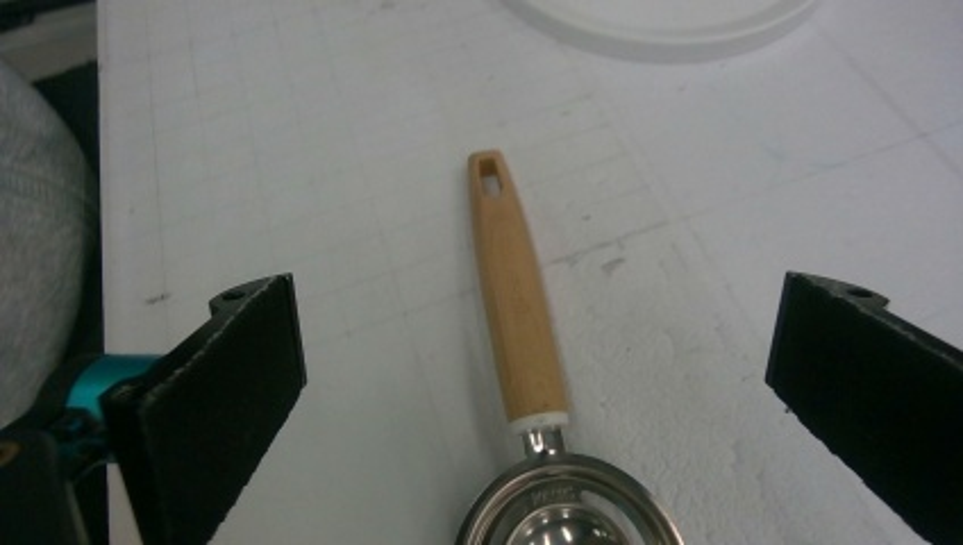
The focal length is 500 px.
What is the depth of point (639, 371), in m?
0.19
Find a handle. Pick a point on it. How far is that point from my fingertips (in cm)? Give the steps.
Where the fingertips would meet: pixel (520, 300), depth ≈ 11.2 cm
Handle: pixel (512, 291), depth ≈ 18.4 cm
Ahead = object depth - fingertip depth = 18.4 - 11.2 = 7.2 cm
Right of the fingertips ≈ 0.3 cm
Down from the fingertips ≈ 0.1 cm
Straight-line distance = √(ahead² + right² + down²) = √(7.2² + 0.3² + 0.1²) = 7.2 cm
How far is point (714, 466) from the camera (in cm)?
17.1
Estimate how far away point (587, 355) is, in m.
0.19
